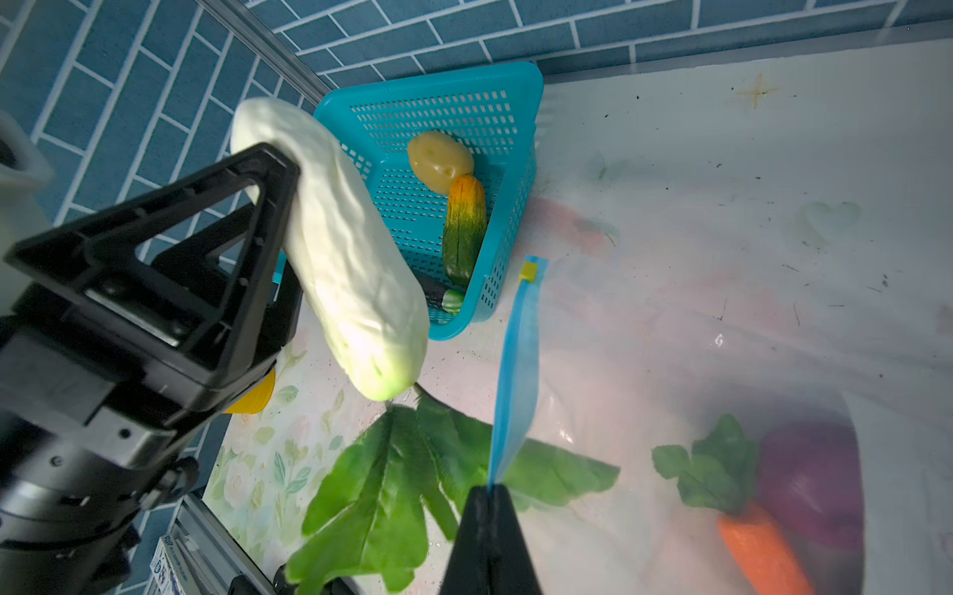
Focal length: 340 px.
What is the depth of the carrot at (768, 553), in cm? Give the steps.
Physical size ≈ 3.8 cm
Edges: (740, 569), (787, 543)
Size in the image = √((787 − 740)² + (569 − 543)²) = 54 px
Depth = focal length × physical size ÷ size in the image = 340 × 3.8 ÷ 54 = 23.9 cm
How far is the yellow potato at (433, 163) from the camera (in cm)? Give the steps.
Physical size ≈ 6.2 cm
Edges: (418, 177), (458, 142)
Size in the image = √((458 − 418)² + (177 − 142)²) = 53 px
Depth = focal length × physical size ÷ size in the image = 340 × 6.2 ÷ 53 = 39.8 cm
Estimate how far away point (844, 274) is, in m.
0.266
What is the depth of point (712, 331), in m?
0.297
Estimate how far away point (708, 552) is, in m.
0.263
